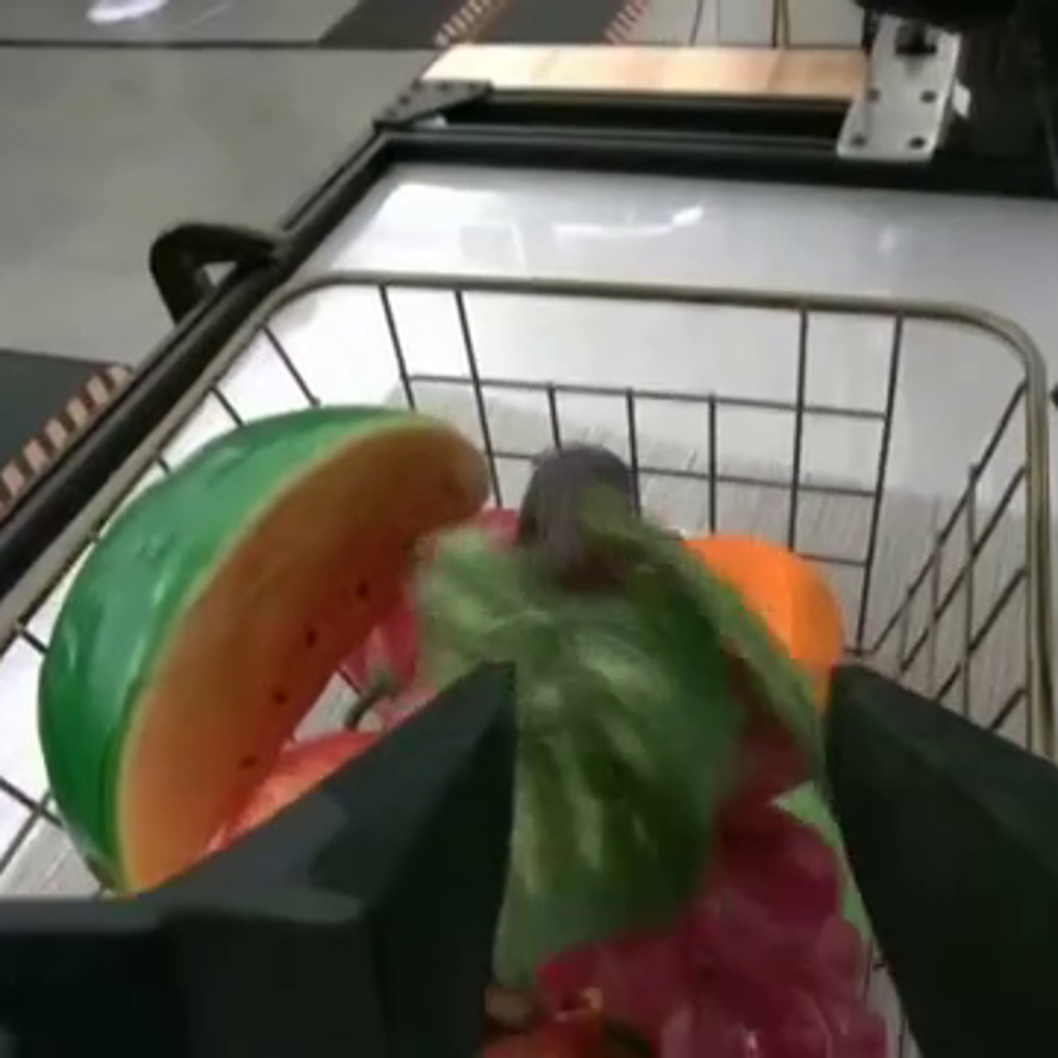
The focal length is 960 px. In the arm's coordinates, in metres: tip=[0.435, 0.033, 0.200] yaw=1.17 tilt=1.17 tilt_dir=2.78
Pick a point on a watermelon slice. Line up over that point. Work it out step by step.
Watermelon slice: at (242, 648)
Where the gripper would land: (680, 815)
Error right in the image ≈ -0.094 m
Error up in the image ≈ 0.071 m
Image right, in the arm's axes = (cos(yaw), sin(yaw)) = (cos(1.17), sin(1.17)) = (0.390, 0.921)
Image up, in the arm's axes = (-sin(yaw), cos(yaw)) = (-0.921, 0.390)
Move = error right × image right + error up × image up = -0.094 × (0.390, 0.921) + 0.071 × (-0.921, 0.390) = (-0.102, -0.059) m
Target = tip + move = (0.435, 0.033) + (-0.102, -0.059) = (0.333, -0.026) m
Length of the move = √((-0.102)² + (-0.059)²) = 0.118 m
Lined up already (within 0.02 m)? 0.118 ≥ 0.02, so no
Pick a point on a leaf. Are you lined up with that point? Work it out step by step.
Leaf: at (612, 721)
Where the gripper would land: (680, 815)
Error right in the image ≈ -0.009 m
Error up in the image ≈ 0.007 m
Image right, in the arm's axes = (cos(yaw), sin(yaw)) = (cos(1.17), sin(1.17)) = (0.390, 0.921)
Image up, in the arm's axes = (-sin(yaw), cos(yaw)) = (-0.921, 0.390)
Move = error right × image right + error up × image up = -0.009 × (0.390, 0.921) + 0.007 × (-0.921, 0.390) = (-0.010, -0.006) m
Target = tip + move = (0.435, 0.033) + (-0.010, -0.006) = (0.425, 0.027) m
Length of the move = √((-0.010)² + (-0.006)²) = 0.012 m
Lined up (within 0.02 m)? 0.012 < 0.02, so yes
